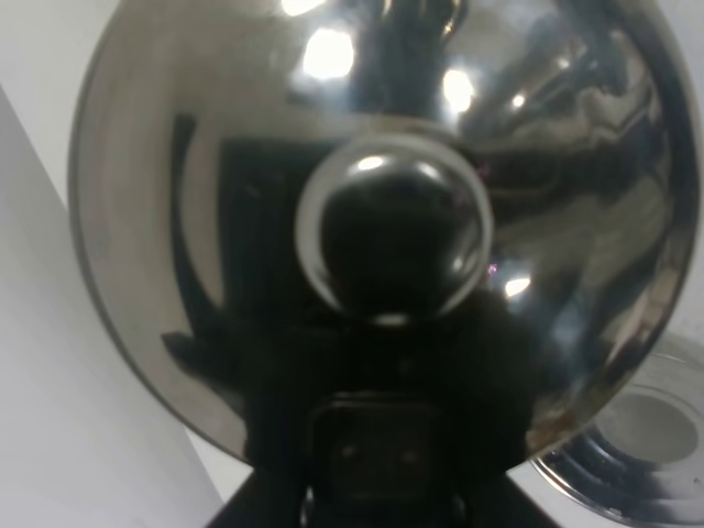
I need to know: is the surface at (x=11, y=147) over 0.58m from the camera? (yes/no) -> No.
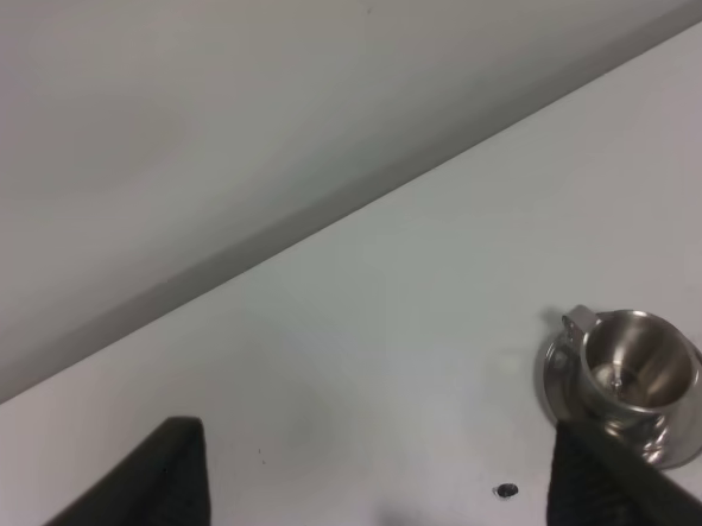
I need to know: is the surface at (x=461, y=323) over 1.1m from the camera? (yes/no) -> No.
